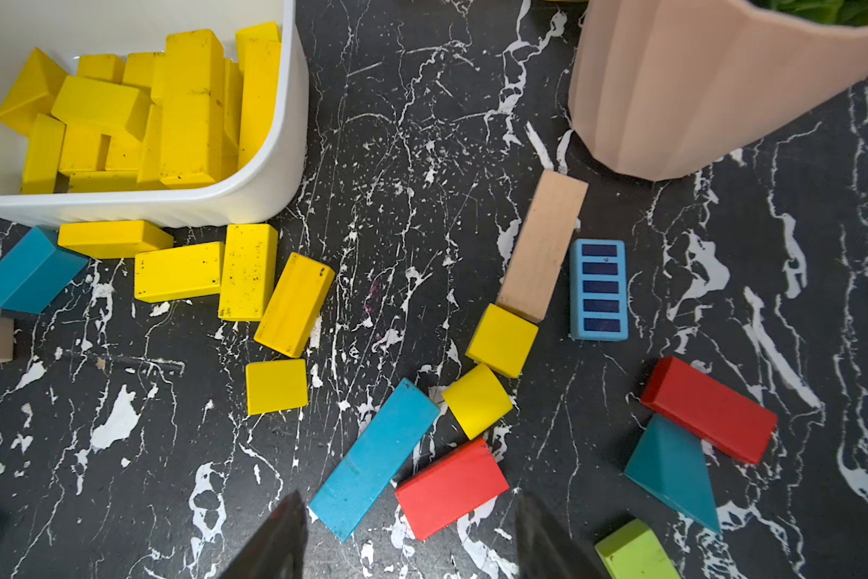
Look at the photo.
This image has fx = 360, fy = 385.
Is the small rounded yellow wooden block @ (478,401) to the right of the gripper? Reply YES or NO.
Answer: YES
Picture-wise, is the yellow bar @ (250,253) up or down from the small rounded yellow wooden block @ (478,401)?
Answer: Up
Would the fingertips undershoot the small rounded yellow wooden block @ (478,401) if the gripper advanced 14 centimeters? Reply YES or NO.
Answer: NO
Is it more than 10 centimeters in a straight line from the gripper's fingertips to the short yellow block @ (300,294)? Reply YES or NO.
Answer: YES
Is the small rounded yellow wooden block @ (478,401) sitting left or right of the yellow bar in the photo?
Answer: Right
